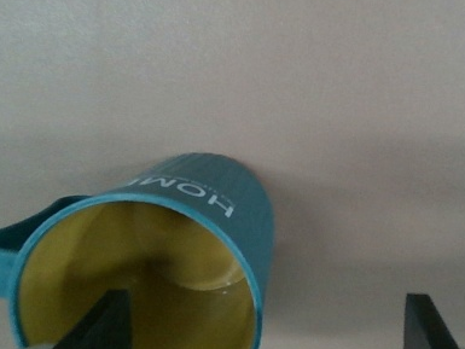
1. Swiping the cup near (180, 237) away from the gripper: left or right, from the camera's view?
Left
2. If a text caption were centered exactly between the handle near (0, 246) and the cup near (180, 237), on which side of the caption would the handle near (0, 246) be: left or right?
Left
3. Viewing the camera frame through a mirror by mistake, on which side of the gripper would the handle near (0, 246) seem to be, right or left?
Right
